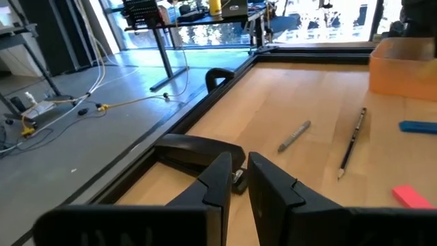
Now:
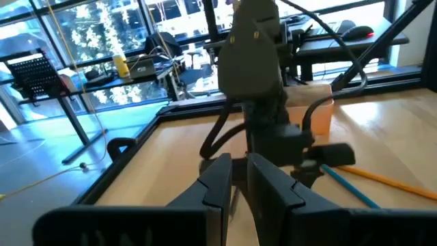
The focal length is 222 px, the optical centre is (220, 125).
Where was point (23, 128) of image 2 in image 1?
[123, 54]
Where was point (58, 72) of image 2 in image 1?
[157, 3]
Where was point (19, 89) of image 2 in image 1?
[126, 16]
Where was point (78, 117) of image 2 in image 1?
[167, 51]
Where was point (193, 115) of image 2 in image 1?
[294, 60]
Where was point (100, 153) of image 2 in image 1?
[180, 87]
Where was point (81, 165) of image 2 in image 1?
[164, 95]
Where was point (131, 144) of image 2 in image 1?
[229, 77]
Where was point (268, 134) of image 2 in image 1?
moved
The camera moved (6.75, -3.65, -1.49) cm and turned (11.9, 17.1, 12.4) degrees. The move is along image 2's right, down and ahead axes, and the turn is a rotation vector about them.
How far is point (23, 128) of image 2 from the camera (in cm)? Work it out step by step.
Same point in image 1: (123, 54)
Lens distortion: small
Without the rotation = (123, 54) rotated by (-11.9, -17.1, -12.4) degrees = (24, 127)
Parallax in x = 24 - 23 = 1 px, too small to triangulate
Depth ≈ 401.6 cm
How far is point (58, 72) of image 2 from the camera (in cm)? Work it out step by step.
Same point in image 1: (157, 3)
Lens distortion: small
Without the rotation = (157, 3) rotated by (-11.9, -17.1, -12.4) degrees = (63, 68)
Parallax in x = 63 - 58 = 5 px, too small to triangulate
Depth ≈ 198.6 cm
